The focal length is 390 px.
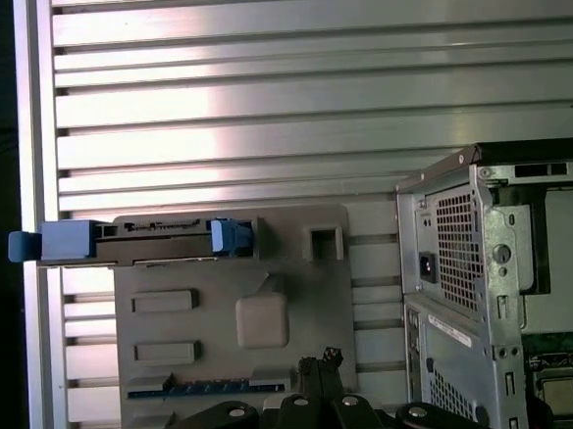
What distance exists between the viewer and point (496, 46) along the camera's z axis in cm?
36.7

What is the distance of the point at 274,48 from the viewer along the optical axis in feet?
1.22

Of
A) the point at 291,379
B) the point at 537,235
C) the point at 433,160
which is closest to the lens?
the point at 537,235

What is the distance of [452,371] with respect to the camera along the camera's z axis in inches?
9.39

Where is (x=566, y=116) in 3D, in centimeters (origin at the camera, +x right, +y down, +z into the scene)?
(26.6, -9.4, 36.2)

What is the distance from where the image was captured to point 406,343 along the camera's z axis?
34.5 centimetres

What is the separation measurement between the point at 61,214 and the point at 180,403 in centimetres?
21.0

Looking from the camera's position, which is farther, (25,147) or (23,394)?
(23,394)

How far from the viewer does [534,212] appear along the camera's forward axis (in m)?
0.19

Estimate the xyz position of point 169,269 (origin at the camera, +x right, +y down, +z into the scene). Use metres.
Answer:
(-0.107, 0.051, 0.356)

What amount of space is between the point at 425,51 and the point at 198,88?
0.22 m

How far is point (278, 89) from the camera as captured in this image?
14.60 inches

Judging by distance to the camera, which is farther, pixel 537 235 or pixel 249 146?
pixel 249 146

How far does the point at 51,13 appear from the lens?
0.38 metres

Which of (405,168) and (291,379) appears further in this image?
(405,168)

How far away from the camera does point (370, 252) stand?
0.36m

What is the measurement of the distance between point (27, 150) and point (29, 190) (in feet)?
0.13

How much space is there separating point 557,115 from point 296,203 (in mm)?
262

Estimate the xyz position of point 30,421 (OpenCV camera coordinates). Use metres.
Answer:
(-0.240, 0.195, 0.361)

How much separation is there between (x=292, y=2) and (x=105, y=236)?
0.946 ft

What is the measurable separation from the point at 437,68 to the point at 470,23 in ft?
0.18

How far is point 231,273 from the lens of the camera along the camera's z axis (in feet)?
1.17

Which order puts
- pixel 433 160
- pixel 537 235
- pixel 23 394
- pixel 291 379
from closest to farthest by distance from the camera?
pixel 537 235 < pixel 291 379 < pixel 433 160 < pixel 23 394
